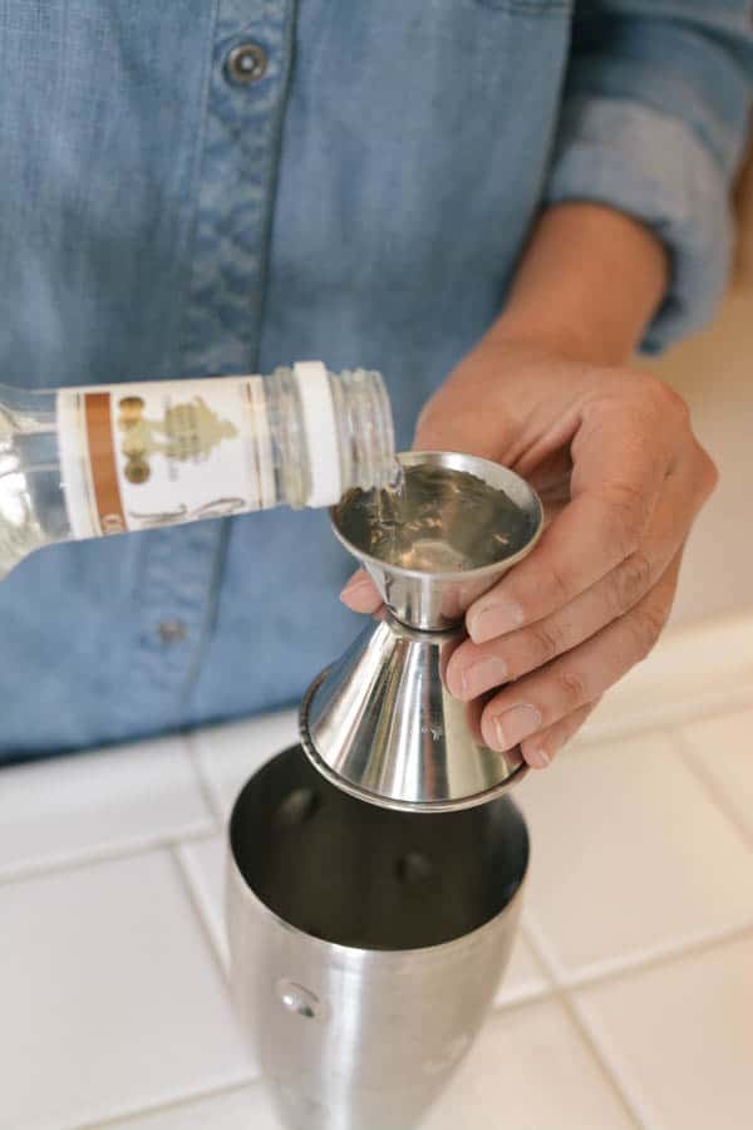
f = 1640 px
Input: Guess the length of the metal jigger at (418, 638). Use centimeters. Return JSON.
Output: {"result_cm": 7.5}
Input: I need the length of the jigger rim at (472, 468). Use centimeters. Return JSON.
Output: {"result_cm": 4.2}
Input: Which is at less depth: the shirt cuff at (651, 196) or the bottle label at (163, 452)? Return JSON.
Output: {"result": "bottle label"}
